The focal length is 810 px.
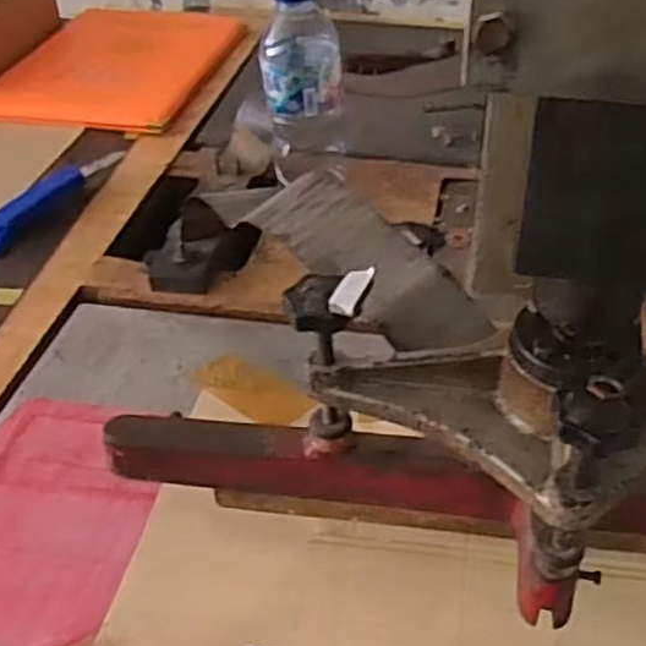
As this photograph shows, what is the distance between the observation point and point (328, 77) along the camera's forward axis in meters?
0.694

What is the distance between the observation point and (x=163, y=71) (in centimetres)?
104.3

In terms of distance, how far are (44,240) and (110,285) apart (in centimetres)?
10.7

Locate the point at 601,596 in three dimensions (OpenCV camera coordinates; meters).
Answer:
(0.163, 0.161, 0.460)

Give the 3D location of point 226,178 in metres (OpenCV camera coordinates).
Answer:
(-0.095, -0.146, 0.838)

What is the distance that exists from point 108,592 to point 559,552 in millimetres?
273

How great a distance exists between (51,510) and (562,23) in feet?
1.422

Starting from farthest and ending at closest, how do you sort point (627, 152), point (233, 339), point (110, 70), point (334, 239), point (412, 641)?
point (110, 70), point (233, 339), point (334, 239), point (412, 641), point (627, 152)

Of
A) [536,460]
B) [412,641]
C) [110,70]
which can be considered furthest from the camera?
[110,70]

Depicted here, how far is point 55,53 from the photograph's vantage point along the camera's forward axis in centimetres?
112.6

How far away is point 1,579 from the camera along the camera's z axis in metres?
0.499

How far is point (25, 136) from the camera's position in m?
0.952

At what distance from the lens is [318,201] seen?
533 mm

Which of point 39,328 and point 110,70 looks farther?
point 110,70

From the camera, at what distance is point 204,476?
0.479 m

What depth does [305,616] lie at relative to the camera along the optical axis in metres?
0.468

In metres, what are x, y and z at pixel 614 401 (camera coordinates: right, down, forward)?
(0.117, 0.032, 0.315)

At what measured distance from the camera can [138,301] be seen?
0.709 meters

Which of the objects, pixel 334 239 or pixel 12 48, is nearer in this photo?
pixel 334 239

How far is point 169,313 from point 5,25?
57.5 cm

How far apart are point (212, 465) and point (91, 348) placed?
0.754 feet

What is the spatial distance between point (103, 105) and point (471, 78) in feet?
2.660

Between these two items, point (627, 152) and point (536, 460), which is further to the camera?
point (536, 460)
